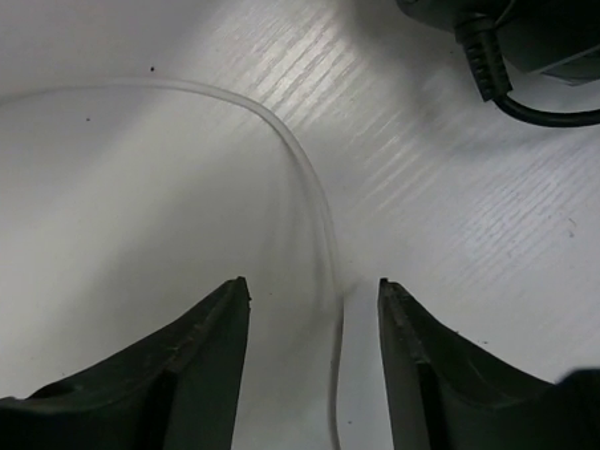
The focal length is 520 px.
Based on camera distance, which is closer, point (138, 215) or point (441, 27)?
point (441, 27)

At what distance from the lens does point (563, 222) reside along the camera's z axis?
0.17m

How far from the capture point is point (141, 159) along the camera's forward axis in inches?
6.30

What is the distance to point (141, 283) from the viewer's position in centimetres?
16.5

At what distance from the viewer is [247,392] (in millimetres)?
172

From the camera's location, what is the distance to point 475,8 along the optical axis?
0.11m

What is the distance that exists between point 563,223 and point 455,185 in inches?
1.58

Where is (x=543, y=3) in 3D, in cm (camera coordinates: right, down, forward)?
(5.1, -4.7, 10.6)

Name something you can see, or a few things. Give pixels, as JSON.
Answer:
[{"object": "thin white cable", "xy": [311, 181]}]

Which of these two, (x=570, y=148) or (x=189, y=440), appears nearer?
(x=189, y=440)

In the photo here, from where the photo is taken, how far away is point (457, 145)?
16.3cm

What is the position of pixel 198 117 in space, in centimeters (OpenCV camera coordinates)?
(-3.0, -3.2, 15.9)

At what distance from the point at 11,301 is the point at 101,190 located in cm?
4.5

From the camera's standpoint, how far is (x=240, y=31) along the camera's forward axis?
0.16 metres

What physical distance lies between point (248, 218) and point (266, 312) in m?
0.03

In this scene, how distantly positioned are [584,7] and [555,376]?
12.7cm

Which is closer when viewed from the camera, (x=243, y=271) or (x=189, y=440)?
(x=189, y=440)

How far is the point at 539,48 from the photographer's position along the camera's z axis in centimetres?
11.6
